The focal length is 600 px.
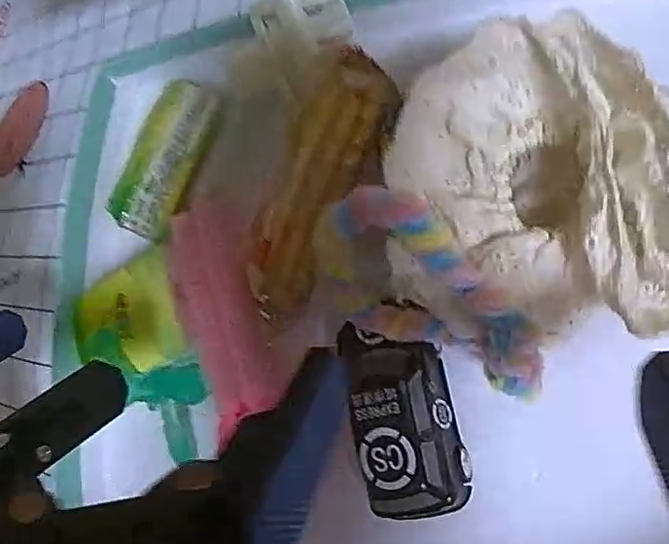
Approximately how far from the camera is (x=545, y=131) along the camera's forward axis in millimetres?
159

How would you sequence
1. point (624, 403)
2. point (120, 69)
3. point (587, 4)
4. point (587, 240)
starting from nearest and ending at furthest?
point (587, 240), point (624, 403), point (587, 4), point (120, 69)

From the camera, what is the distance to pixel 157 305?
0.23 m

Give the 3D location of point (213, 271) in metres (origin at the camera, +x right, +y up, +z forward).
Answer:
(-0.046, 0.000, 0.225)

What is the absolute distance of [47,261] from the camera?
0.32m

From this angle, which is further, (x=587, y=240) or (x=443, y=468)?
(x=443, y=468)

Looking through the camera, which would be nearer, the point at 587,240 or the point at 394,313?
the point at 587,240

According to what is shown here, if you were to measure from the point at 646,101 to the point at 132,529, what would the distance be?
0.493ft

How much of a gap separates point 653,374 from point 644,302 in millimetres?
51

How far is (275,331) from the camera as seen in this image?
21.0 cm

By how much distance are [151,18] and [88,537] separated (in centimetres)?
30.6

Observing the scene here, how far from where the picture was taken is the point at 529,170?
158 millimetres

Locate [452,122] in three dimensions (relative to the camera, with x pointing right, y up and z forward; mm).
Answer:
(32, 41, 158)

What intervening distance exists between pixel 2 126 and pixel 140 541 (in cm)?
39.2

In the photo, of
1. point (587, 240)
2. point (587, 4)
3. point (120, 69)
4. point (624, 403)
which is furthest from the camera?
point (120, 69)

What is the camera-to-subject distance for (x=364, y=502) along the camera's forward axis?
0.20 meters

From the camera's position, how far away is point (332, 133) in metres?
0.17

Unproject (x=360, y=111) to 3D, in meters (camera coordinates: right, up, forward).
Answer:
(0.007, 0.047, 0.173)

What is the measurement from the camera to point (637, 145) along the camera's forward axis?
137 millimetres

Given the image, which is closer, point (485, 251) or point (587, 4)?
point (485, 251)

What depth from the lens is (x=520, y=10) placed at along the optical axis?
0.21m

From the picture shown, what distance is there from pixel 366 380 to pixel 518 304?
0.06 meters

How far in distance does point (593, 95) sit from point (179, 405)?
191 millimetres
